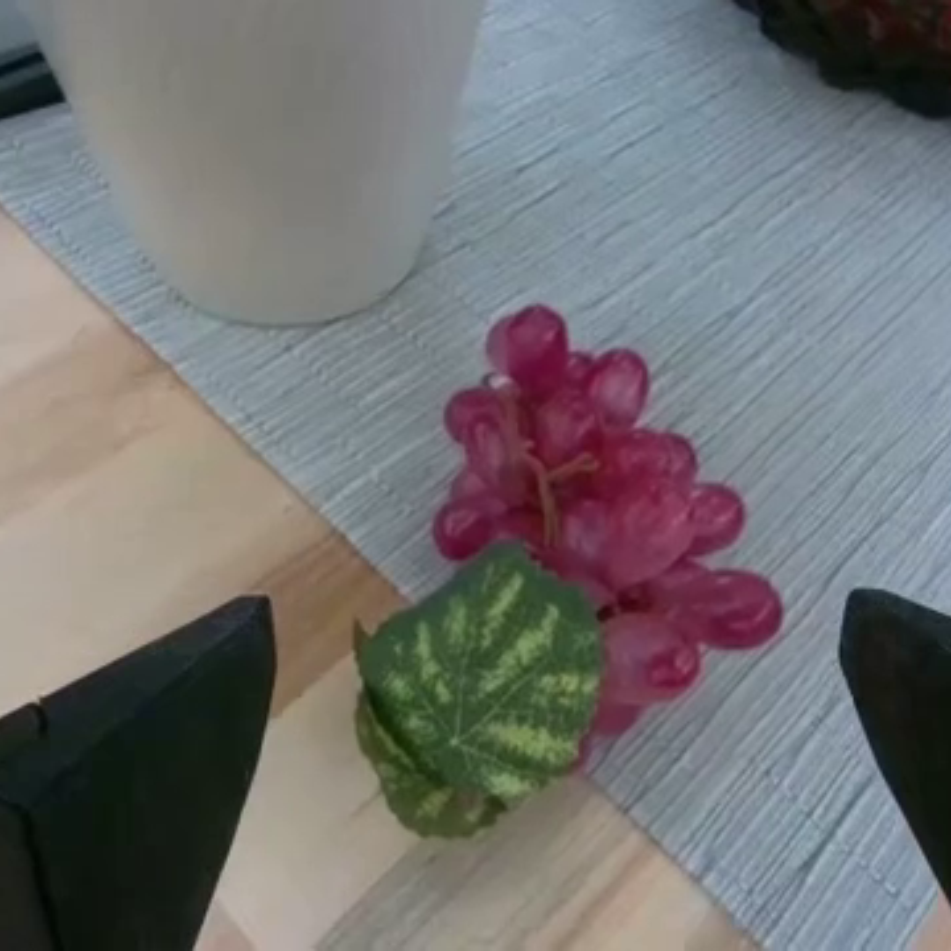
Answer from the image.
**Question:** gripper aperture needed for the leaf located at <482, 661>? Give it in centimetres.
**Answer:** 4.4

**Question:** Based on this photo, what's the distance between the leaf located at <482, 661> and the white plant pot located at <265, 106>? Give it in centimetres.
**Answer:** 13.3

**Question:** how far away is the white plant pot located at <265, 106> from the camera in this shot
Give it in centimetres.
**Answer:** 19.3

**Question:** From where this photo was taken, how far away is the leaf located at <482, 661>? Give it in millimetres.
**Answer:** 161

